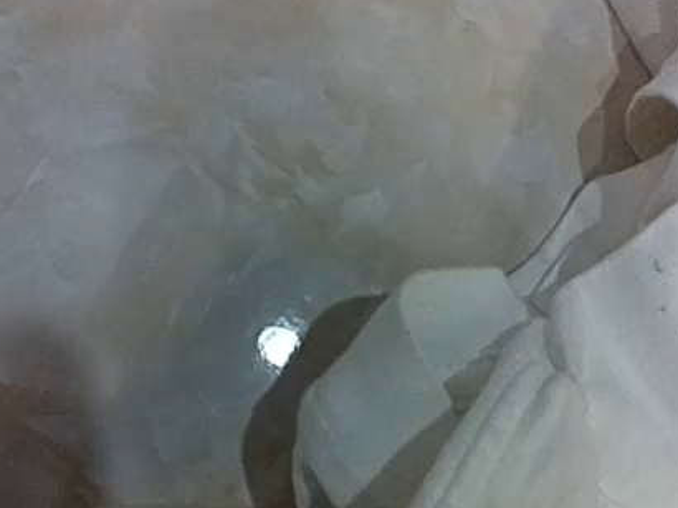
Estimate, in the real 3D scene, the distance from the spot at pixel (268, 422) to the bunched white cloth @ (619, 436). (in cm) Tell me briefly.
The distance from the spot at pixel (268, 422) to the bunched white cloth @ (619, 436) is 8.4 cm.
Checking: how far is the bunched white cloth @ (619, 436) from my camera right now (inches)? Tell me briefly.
Along the camera's viewing axis, the bunched white cloth @ (619, 436) is 4.8 in out.
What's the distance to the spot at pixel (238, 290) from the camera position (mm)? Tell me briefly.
The z-distance from the camera to the spot at pixel (238, 290) is 120 mm.
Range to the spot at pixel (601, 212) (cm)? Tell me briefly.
From the lens, the spot at pixel (601, 212) is about 14.8 cm away.
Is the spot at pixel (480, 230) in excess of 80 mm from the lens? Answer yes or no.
yes
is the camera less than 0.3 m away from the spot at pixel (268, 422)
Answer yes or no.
yes
